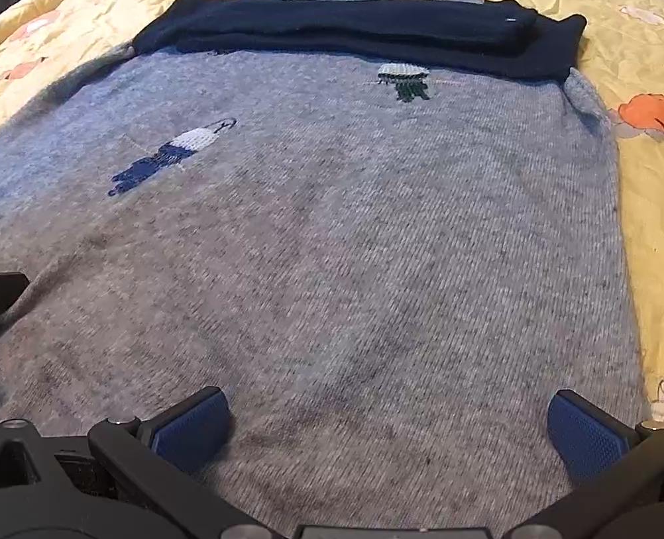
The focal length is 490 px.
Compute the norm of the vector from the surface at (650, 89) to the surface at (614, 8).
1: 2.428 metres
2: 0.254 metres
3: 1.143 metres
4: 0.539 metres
2
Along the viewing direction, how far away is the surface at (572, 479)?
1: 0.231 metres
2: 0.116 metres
2
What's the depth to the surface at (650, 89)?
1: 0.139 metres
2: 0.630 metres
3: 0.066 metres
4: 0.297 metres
4
